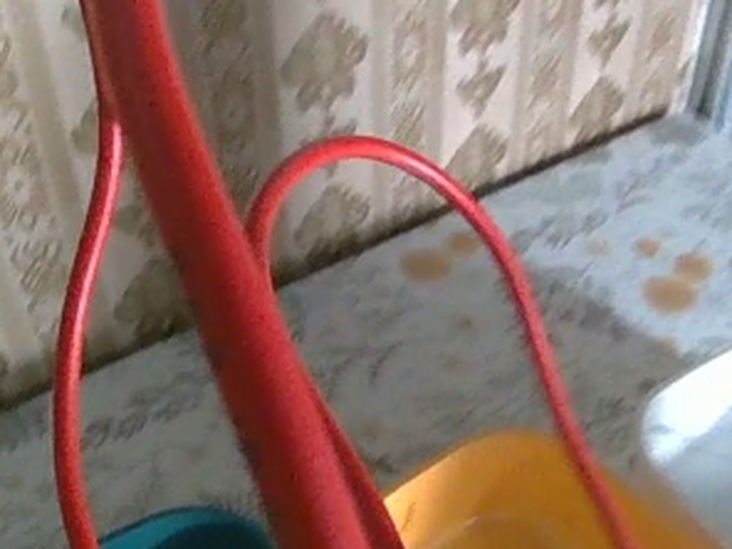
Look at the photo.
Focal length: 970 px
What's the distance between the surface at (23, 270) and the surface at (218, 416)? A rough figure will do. That's roughly 15 cm.
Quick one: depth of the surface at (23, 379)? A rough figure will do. I'd say 64 cm.
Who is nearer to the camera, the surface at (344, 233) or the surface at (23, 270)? That's the surface at (23, 270).
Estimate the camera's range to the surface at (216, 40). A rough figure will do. About 59 cm from the camera.
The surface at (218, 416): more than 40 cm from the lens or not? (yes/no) Yes.
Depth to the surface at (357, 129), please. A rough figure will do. 69 cm or so.
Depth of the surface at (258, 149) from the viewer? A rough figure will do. It's roughly 65 cm from the lens.
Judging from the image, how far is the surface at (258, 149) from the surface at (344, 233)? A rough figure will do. Around 12 cm, point to point.
